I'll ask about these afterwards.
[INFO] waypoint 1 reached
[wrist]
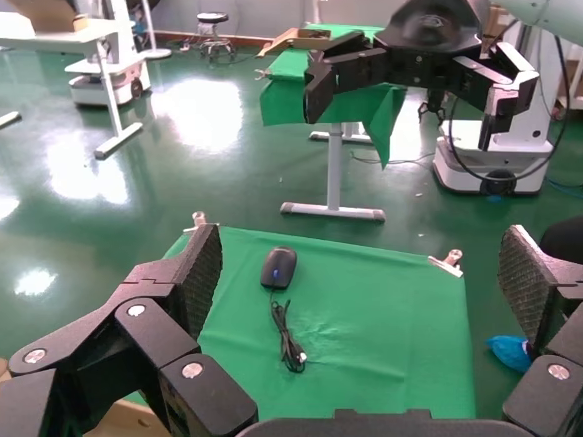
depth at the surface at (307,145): 3.05 m
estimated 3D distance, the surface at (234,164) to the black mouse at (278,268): 2.07 m
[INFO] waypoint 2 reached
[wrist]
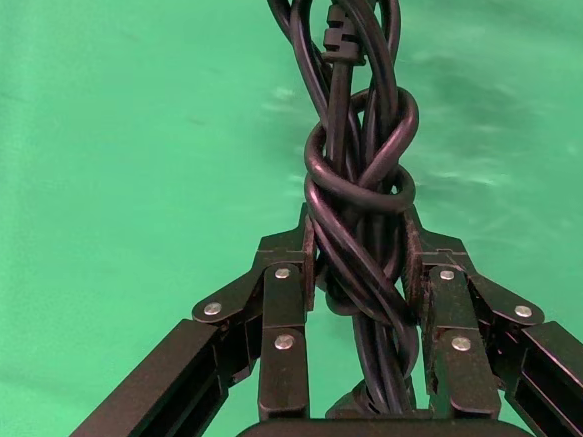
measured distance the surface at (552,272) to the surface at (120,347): 0.25 m
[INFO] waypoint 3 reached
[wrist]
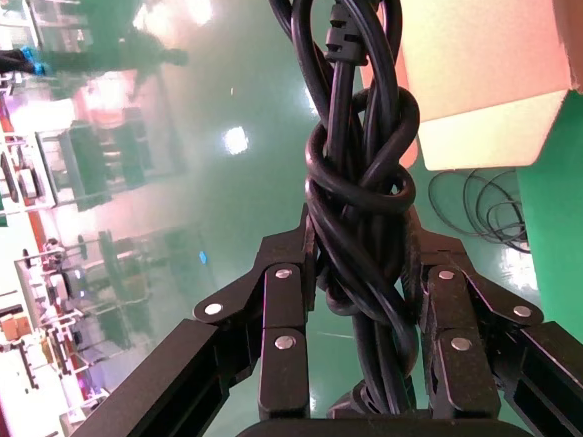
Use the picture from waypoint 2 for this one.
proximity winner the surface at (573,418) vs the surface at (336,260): The surface at (573,418)
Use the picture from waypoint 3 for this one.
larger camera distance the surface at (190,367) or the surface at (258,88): The surface at (258,88)
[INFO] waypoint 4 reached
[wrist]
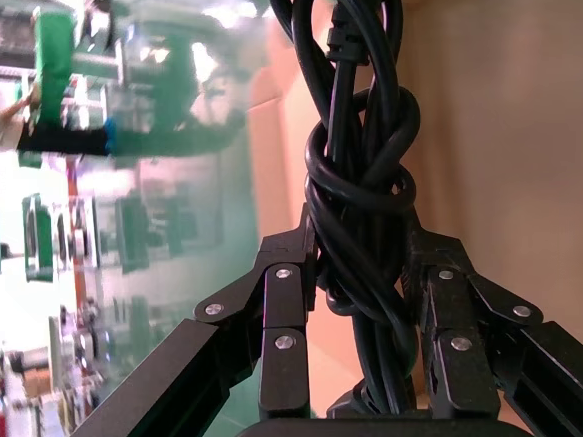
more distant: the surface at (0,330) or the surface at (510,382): The surface at (0,330)
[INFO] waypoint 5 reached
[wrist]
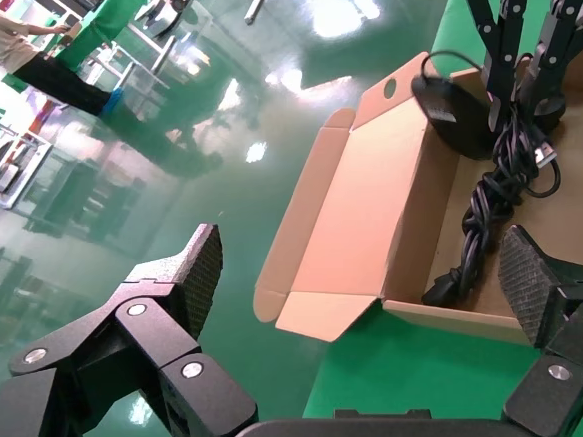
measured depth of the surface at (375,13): 2.06 m
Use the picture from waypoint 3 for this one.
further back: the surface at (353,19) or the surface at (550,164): The surface at (550,164)
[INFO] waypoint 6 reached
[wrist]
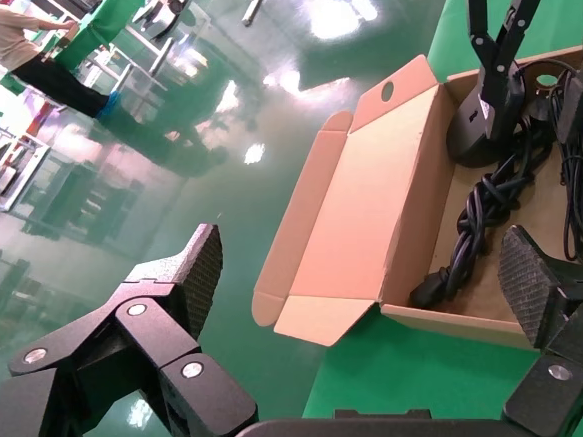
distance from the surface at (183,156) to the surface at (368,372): 2.39 m
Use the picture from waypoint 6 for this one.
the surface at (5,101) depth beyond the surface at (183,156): 1.26 m
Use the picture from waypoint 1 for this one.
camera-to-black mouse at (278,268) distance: 0.82 m
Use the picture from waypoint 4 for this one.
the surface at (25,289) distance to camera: 3.76 m
